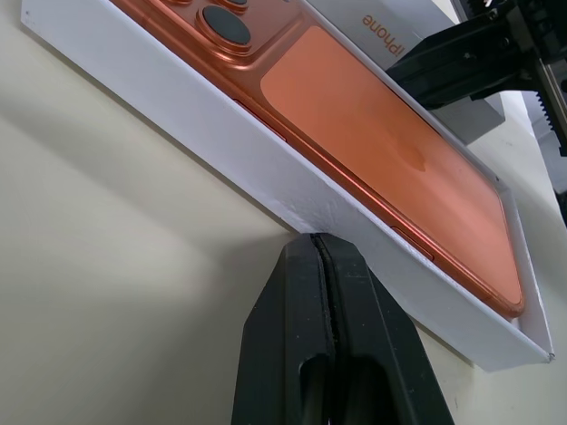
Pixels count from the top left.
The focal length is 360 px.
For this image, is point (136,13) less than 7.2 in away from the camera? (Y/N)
Y.

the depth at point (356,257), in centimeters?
7.7 cm.

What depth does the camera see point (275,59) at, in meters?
0.103 m.

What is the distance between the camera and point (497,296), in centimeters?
10.3 cm.

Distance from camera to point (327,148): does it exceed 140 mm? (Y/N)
N.

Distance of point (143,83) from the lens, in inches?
3.4 in.

